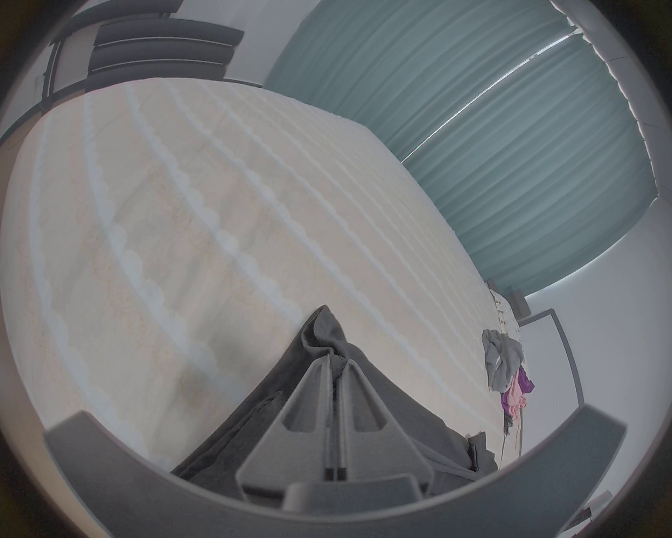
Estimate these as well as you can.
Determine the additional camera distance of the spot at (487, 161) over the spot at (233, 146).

around 77.3 centimetres

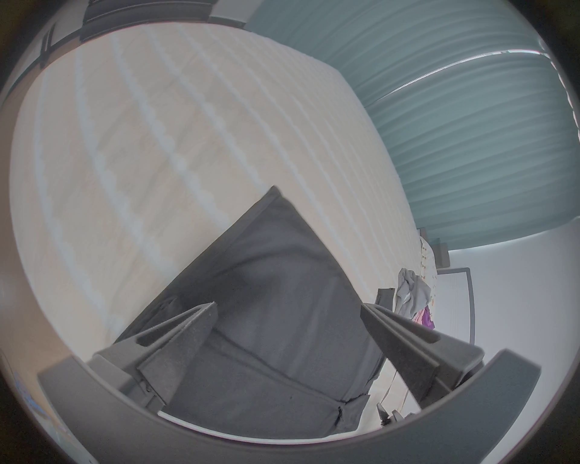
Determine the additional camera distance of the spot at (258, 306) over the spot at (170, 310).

around 5.7 centimetres

